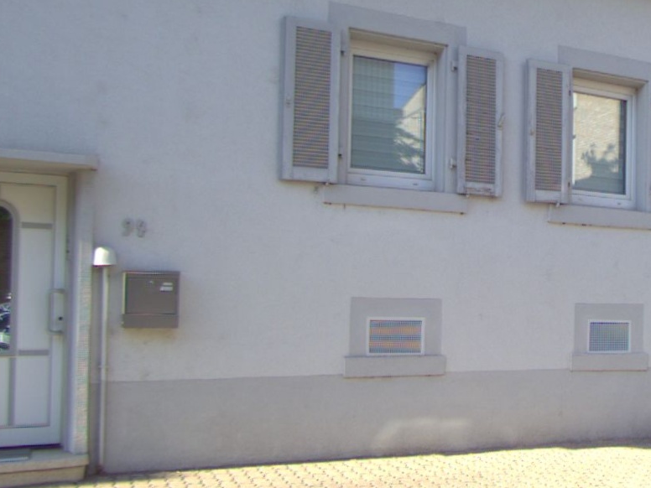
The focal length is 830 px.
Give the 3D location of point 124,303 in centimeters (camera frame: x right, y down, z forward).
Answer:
(-142, 43, 650)

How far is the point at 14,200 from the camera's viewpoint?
6608mm

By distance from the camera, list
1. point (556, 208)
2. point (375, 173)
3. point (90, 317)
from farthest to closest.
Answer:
point (556, 208)
point (375, 173)
point (90, 317)

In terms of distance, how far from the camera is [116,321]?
6.51m

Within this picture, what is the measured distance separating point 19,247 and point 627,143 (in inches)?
215

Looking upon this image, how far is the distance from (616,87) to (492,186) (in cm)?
200

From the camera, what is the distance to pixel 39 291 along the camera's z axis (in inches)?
261

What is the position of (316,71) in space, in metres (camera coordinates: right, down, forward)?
(-0.04, -1.33, 6.87)

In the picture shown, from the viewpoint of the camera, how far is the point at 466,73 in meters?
7.22

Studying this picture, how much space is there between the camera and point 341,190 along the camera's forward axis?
22.8ft

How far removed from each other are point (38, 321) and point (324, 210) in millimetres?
2233

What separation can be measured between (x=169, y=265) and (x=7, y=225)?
1.13m

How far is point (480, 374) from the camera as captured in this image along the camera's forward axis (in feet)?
23.8

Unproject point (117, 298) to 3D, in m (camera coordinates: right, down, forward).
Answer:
(-1.47, 0.38, 6.48)

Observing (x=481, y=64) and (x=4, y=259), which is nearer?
(x=4, y=259)

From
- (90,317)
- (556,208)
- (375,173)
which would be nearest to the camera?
(90,317)

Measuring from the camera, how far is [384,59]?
7.43m

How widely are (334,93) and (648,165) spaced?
3.23 m

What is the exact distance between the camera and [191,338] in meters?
6.64

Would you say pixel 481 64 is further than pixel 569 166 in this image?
No

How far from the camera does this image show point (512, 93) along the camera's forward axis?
24.3ft

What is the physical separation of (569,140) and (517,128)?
87 cm
